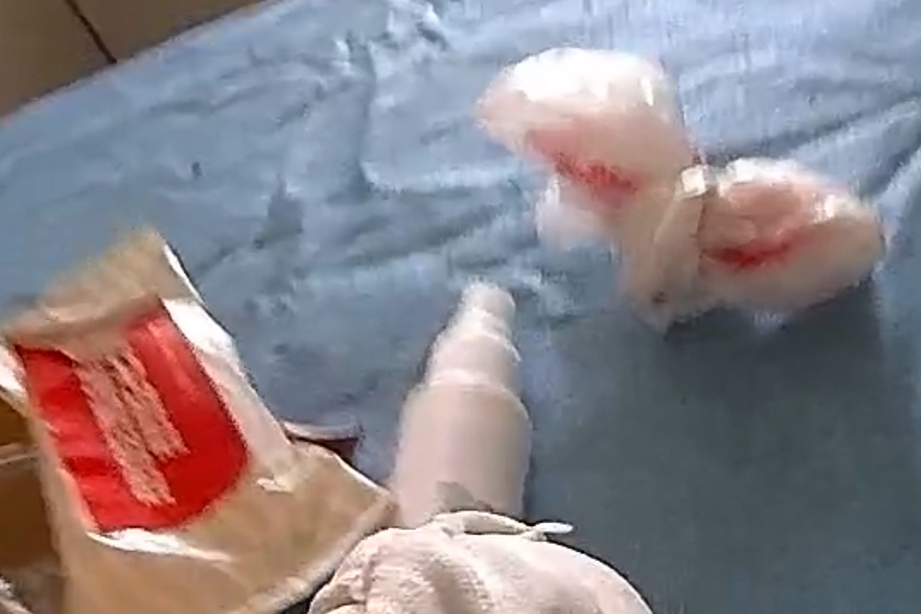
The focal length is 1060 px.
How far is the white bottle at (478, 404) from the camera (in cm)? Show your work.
Actual span ≈ 2.6 cm
Edge pixels: (406, 404), (521, 404)
Apparent span = 521 - 406 = 115 px
Distance from the camera = focal length * actual span / apparent span = 1060 * 2.6 / 115 = 24.0 cm
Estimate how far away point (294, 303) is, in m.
0.348
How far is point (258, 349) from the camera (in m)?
0.340
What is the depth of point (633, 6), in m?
0.387
